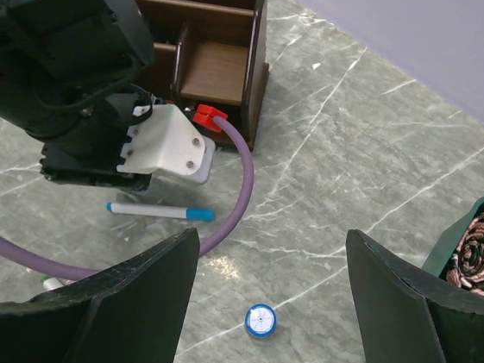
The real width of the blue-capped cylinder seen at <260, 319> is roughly 2.7 cm.
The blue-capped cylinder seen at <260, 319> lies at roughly 29.8 cm from the camera.
